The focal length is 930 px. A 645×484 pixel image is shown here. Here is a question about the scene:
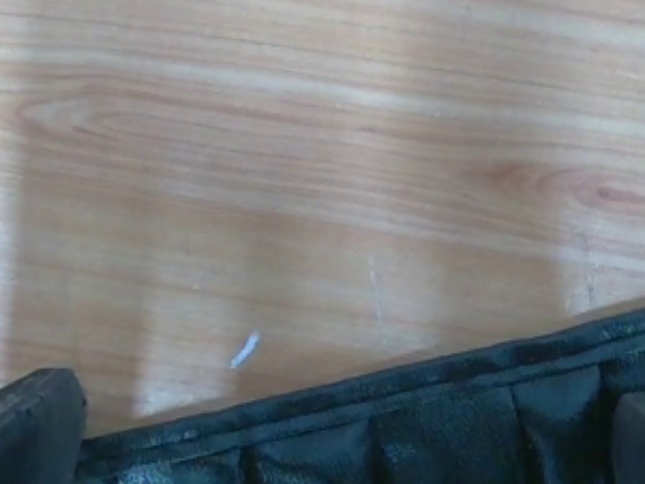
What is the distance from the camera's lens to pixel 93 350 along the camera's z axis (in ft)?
0.50

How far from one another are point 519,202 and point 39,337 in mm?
81

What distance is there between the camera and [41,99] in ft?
0.48

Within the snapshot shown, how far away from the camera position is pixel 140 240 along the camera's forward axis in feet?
0.49

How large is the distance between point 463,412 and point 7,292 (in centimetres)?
7.7

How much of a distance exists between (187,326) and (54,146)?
36 millimetres

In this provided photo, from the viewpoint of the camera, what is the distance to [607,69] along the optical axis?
5.87 inches

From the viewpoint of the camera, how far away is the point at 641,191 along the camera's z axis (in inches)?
5.95

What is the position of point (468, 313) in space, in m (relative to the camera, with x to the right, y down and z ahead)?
(0.024, 0.012, 0.153)

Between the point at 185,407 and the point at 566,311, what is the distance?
65 mm

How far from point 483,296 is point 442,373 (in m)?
0.01

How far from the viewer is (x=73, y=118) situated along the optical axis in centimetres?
14.8

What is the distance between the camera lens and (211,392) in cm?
15.3

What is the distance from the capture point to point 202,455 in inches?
5.90

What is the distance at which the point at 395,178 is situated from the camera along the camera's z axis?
15.0 cm

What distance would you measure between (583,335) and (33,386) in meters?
0.09

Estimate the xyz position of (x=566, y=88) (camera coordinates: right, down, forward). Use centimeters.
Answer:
(3.9, -2.5, 14.9)

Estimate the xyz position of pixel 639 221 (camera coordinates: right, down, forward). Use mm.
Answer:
(52, -3, 152)
